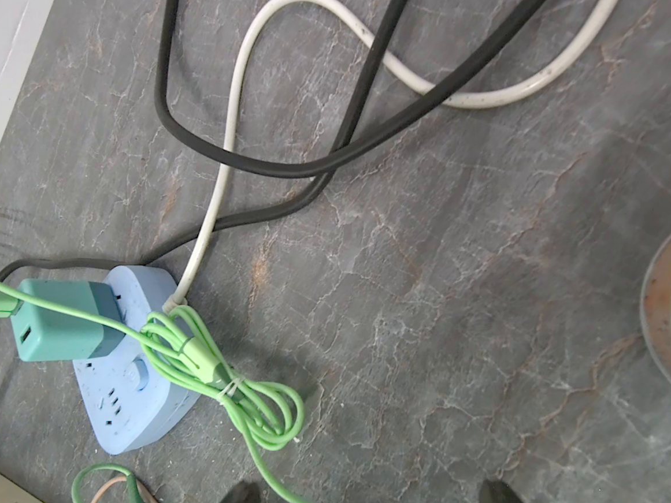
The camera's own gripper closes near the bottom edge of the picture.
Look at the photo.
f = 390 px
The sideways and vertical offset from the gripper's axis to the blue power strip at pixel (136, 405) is 6 inches left and 3 inches down.
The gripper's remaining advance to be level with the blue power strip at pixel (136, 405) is 5 inches.
